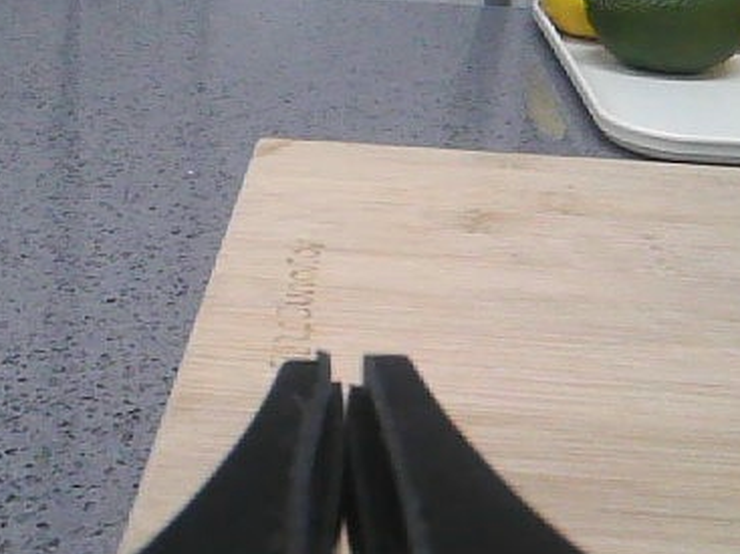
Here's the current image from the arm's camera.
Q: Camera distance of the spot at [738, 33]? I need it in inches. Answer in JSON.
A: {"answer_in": 20.1}
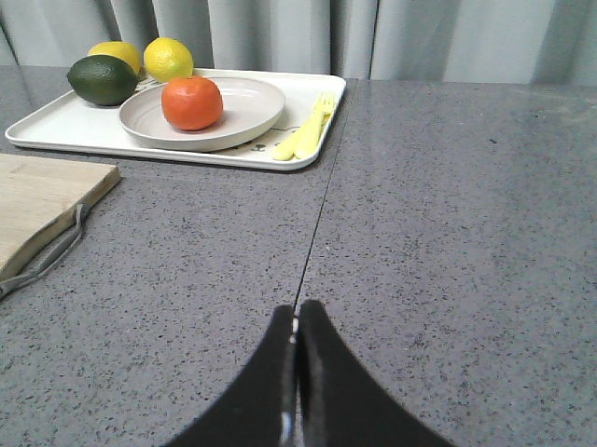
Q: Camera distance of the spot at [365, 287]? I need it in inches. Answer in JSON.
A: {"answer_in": 13.3}
